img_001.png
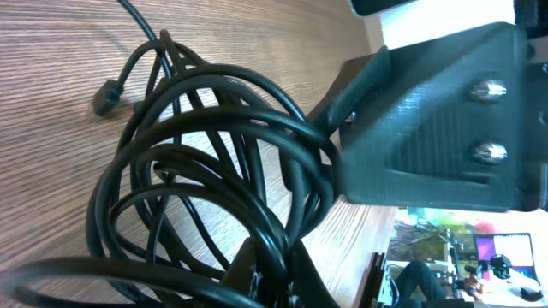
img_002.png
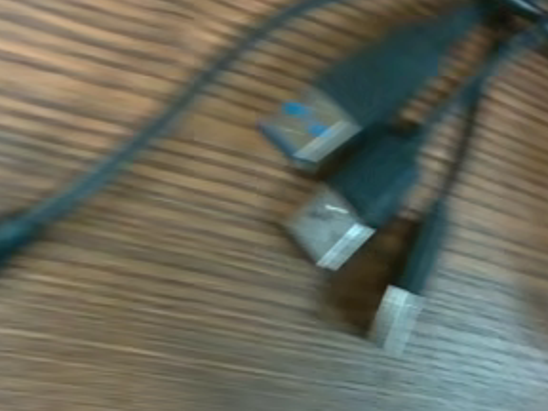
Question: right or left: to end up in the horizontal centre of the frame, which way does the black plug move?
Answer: left

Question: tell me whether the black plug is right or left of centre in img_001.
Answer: left

